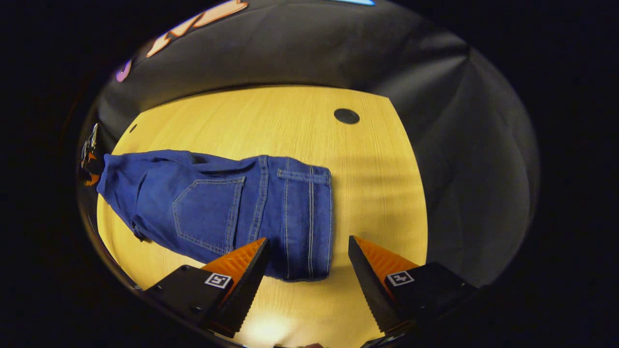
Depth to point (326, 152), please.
8.3 in
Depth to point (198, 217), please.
5.3 in
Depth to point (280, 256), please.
4.9 in
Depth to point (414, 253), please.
5.6 in
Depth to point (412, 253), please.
5.6 in
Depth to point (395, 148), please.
8.8 in
